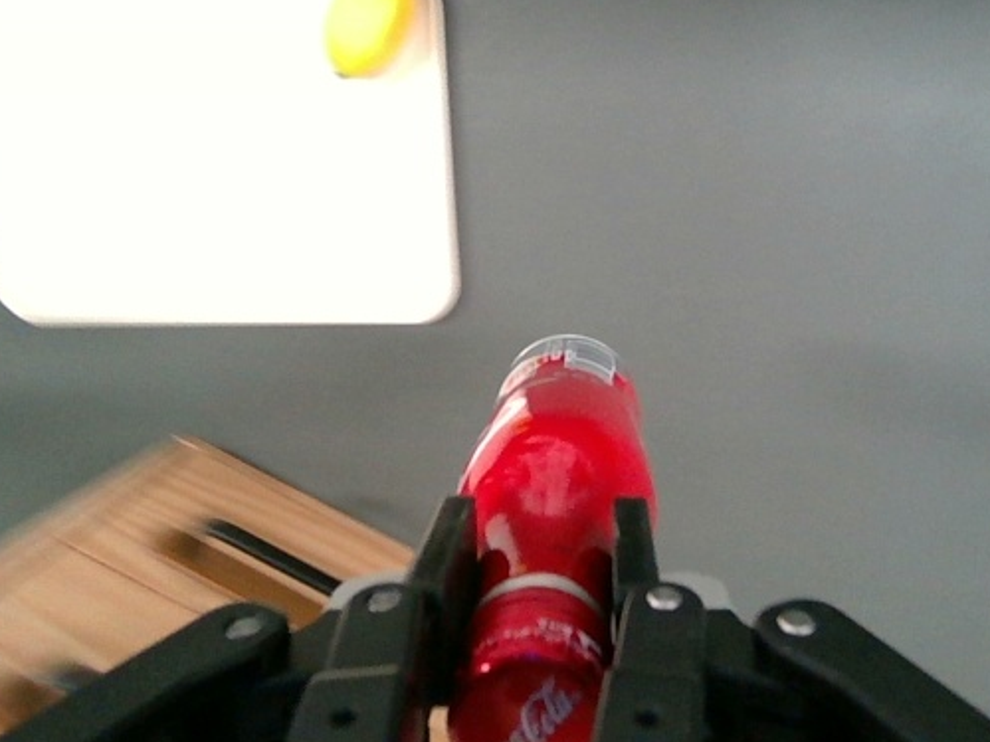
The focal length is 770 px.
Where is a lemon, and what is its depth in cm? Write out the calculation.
Pixel: (371, 16)
Endpoints: (331, 2), (405, 39)
Size in the image = √((405 - 331)² + (39 - 2)²) = 83 px
Real size ≈ 5.3 cm
Distance from the camera = focal length × real size / size in the image = 770 × 5.3 / 83 = 49.2 cm
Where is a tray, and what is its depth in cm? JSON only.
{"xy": [20, 287], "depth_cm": 60.2}
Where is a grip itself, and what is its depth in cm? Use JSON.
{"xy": [531, 574], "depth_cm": 13.8}
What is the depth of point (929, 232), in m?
0.553
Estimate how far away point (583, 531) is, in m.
0.153
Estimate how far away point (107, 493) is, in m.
0.546
